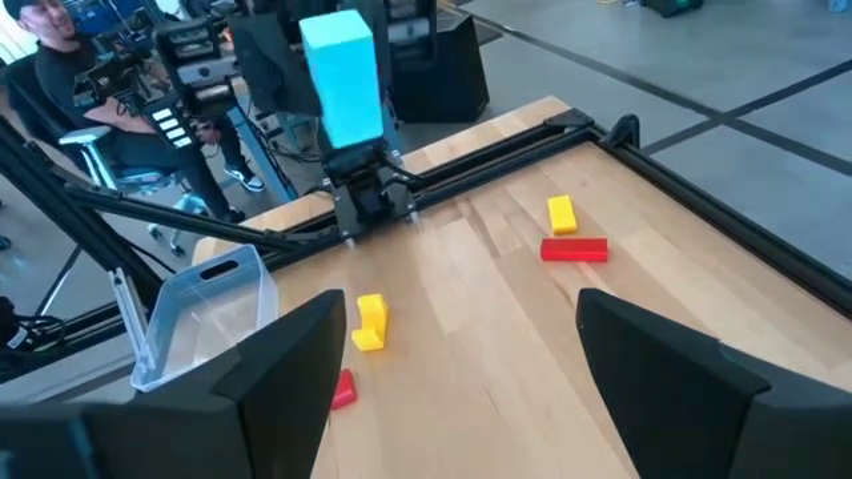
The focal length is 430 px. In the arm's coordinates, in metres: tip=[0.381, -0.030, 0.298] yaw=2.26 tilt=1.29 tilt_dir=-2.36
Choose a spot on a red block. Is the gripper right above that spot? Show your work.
Red block: at (561, 248)
Spot straight below the gripper: below the picture
Gap right in the picture ≈ 0.072 m
Gap up in the picture ≈ 0.332 m
Picture right, in the arm's axes = (cos(yaw), sin(yaw)) = (cos(2.26), sin(2.26)) = (-0.636, 0.772)
Picture up, in the arm's axes = (-sin(yaw), cos(yaw)) = (-0.772, -0.636)
Move = gap right * picture right + gap up * picture up = 0.072 * (-0.636, 0.772) + 0.332 * (-0.772, -0.636) = (-0.302, -0.156) m
Target = tip + move = (0.381, -0.030) + (-0.302, -0.156) = (0.079, -0.186) m
Distance to move = sqrt((-0.302)^2 + (-0.156)^2) = 0.340 m
Lined up (within 0.02 m)? 0.340 >= 0.02, so no
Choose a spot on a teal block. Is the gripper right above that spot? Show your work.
Teal block: at (336, 32)
Spot straight below the gripper: below the picture
Gap right in the picture ≈ -0.048 m
Gap up in the picture ≈ 0.173 m
Picture right, in the arm's axes = (cos(yaw), sin(yaw)) = (cos(2.26), sin(2.26)) = (-0.636, 0.772)
Picture up, in the arm's axes = (-sin(yaw), cos(yaw)) = (-0.772, -0.636)
Move = gap right * picture right + gap up * picture up = -0.048 * (-0.636, 0.772) + 0.173 * (-0.772, -0.636) = (-0.103, -0.147) m
Target = tip + move = (0.381, -0.030) + (-0.103, -0.147) = (0.278, -0.177) m
Distance to move = sqrt((-0.103)^2 + (-0.147)^2) = 0.179 m
Lined up (within 0.02 m)? 0.179 >= 0.02, so no
